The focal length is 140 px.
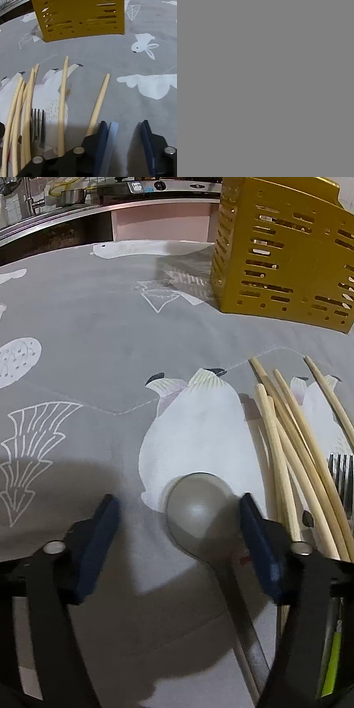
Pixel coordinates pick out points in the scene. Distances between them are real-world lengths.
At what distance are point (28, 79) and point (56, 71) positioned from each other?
0.047m

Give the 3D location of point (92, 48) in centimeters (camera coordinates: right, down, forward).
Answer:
(0.4, -6.1, 20.7)

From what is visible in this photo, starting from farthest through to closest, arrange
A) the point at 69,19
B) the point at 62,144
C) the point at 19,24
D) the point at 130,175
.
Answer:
the point at 19,24 > the point at 69,19 > the point at 62,144 > the point at 130,175

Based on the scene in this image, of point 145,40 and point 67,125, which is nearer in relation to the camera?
point 67,125

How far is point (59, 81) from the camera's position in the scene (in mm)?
177

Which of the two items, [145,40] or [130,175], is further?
[145,40]

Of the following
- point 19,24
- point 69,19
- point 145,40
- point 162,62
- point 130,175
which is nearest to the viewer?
point 130,175

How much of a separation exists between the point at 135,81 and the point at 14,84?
0.579ft

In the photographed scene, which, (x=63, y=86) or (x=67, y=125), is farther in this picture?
(x=63, y=86)

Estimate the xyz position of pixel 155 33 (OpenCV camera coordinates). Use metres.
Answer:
(0.111, -0.096, 0.205)

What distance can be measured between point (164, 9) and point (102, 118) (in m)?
0.302

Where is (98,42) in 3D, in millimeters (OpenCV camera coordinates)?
(13, -73, 214)

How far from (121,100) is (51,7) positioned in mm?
186

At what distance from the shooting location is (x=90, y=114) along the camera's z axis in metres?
0.139

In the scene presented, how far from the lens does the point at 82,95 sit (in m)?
0.156

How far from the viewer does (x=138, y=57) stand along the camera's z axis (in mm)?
175

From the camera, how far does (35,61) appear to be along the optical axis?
21.9cm

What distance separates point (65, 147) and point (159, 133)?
89 millimetres

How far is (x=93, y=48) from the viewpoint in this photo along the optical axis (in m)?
0.205

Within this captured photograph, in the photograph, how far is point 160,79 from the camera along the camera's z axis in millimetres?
146

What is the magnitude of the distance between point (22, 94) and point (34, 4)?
0.148 m

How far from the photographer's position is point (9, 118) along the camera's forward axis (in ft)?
0.507

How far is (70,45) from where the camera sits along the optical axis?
22.5cm
